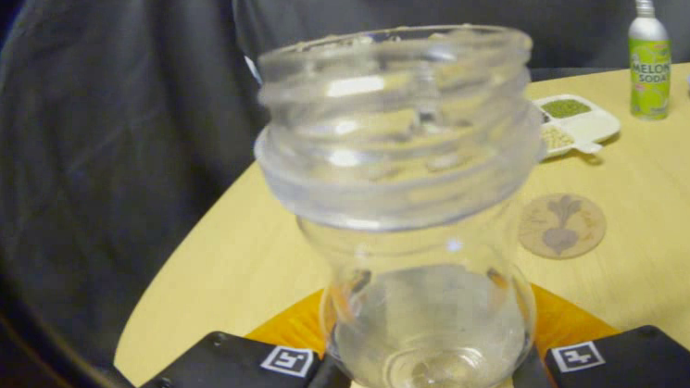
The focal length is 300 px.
Question: Please tell me the depth of pixel [553, 188] as seen from the camera.
a: 0.176 m b: 0.121 m c: 0.255 m d: 0.370 m
Answer: c

Question: Find the depth of pixel [598, 6].
a: 0.181 m b: 0.040 m c: 0.085 m d: 0.385 m
Answer: d

Question: depth of pixel [578, 56]
a: 0.348 m b: 0.497 m c: 0.244 m
Answer: b

Question: depth from camera for pixel [250, 191]
a: 0.267 m b: 0.128 m c: 0.555 m d: 0.062 m
Answer: c

Question: Please report the distance between the lens and pixel [680, 123].
a: 0.076 m b: 0.150 m c: 0.210 m d: 0.106 m
Answer: c

Question: What's the distance to pixel [225, 276] from the camera position?
a: 0.348 m b: 0.175 m
Answer: a

Question: Tell me how far into the scene pixel [228, 277] sits, measured from the camera.
a: 0.528 m b: 0.223 m c: 0.812 m d: 0.343 m
Answer: d

